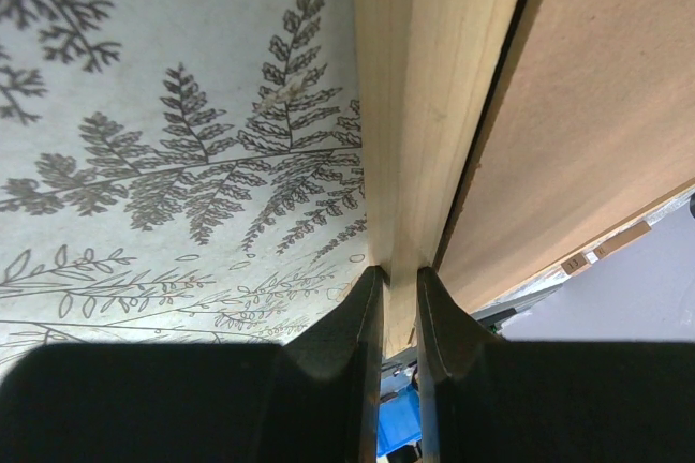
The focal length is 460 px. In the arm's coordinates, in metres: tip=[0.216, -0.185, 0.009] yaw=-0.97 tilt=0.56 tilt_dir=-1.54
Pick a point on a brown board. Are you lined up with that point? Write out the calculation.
Brown board: at (684, 49)
Spot straight below the gripper: (388, 245)
Offset right in the picture ≈ 0.088 m
Offset up in the picture ≈ 0.051 m
Picture right, in the arm's axes = (cos(yaw), sin(yaw)) = (cos(-0.97), sin(-0.97)) = (0.565, -0.825)
Picture up, in the arm's axes = (-sin(yaw), cos(yaw)) = (0.825, 0.565)
Move = offset right × picture right + offset up × picture up = 0.088 × (0.565, -0.825) + 0.051 × (0.825, 0.565) = (0.092, -0.044) m
Target = tip + move = (0.216, -0.185) + (0.092, -0.044) = (0.308, -0.229) m
Length of the move = √(0.092² + (-0.044)²) = 0.102 m
Lined up (within 0.02 m)? 0.102 ≥ 0.02, so no
